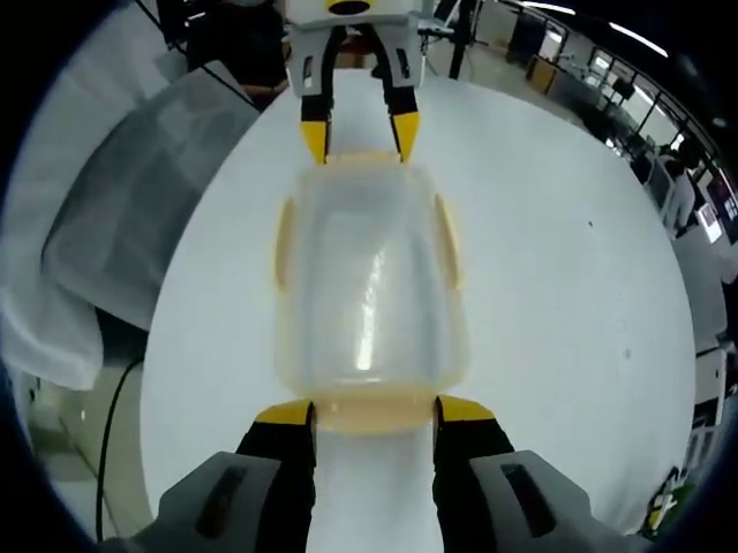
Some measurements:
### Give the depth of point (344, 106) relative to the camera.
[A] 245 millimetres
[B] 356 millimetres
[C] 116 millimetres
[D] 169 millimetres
B

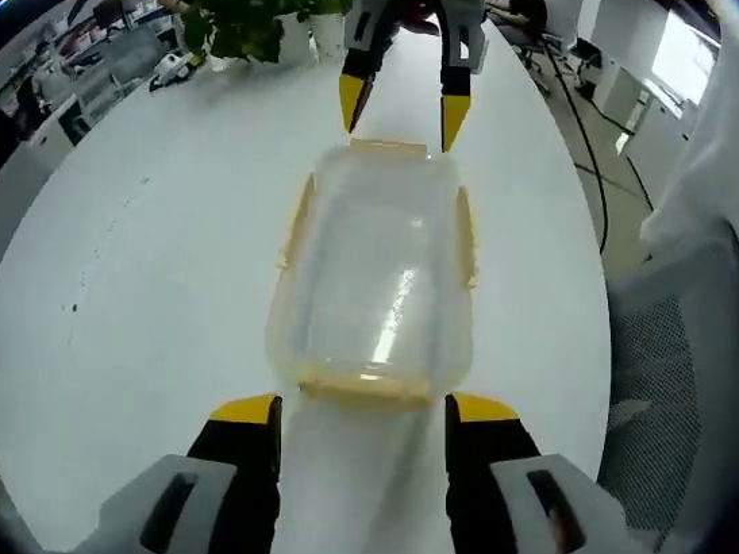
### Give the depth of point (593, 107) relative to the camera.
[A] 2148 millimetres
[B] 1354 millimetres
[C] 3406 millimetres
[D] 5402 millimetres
A

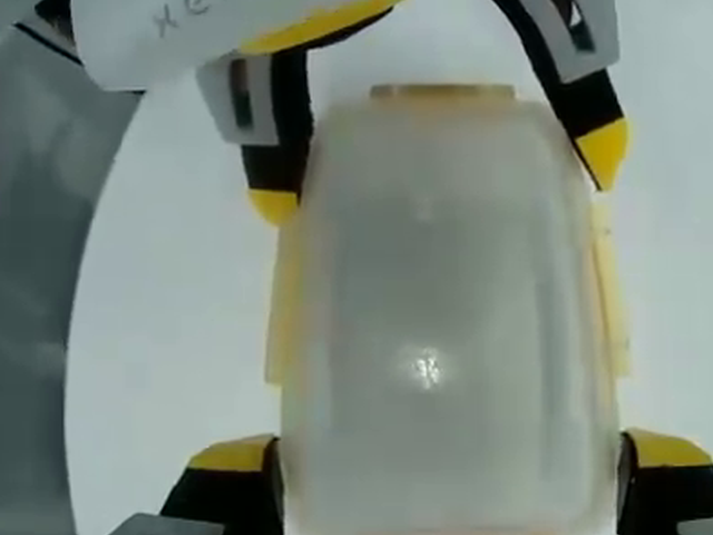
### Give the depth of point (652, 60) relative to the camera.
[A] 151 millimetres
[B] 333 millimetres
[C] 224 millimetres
C

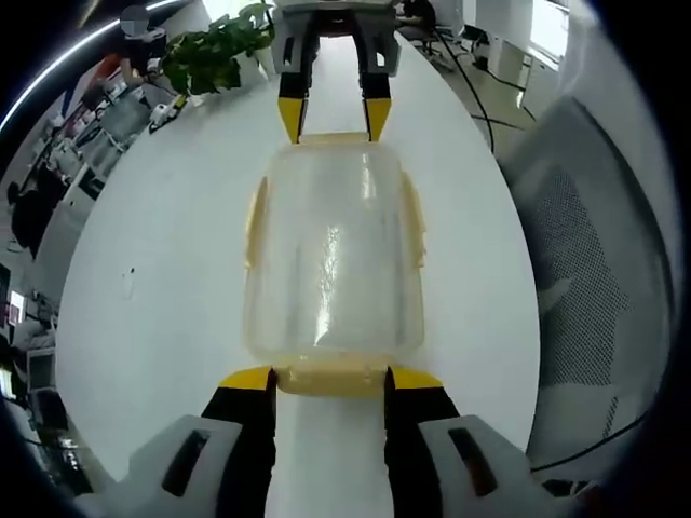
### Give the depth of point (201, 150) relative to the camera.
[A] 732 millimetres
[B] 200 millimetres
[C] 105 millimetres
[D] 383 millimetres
D

